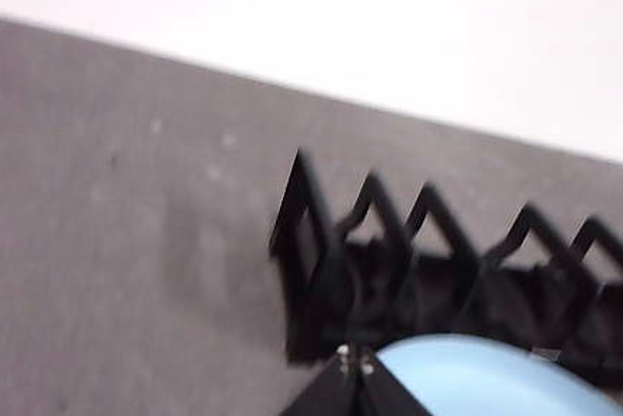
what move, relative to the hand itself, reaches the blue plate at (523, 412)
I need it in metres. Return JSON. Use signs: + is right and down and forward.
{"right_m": 0.102, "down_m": 0.166, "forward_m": 0.218}
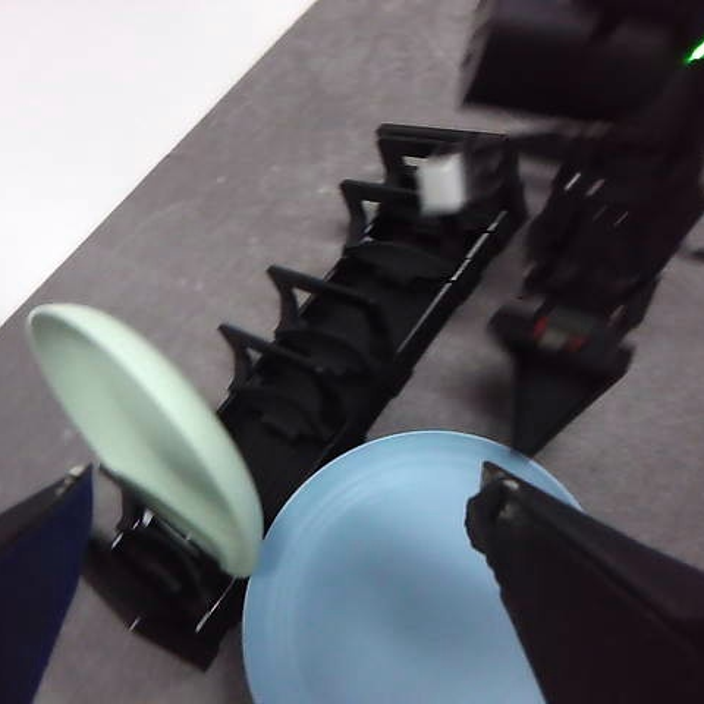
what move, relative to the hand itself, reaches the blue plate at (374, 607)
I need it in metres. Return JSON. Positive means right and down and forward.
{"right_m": 0.052, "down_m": 0.206, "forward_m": 0.200}
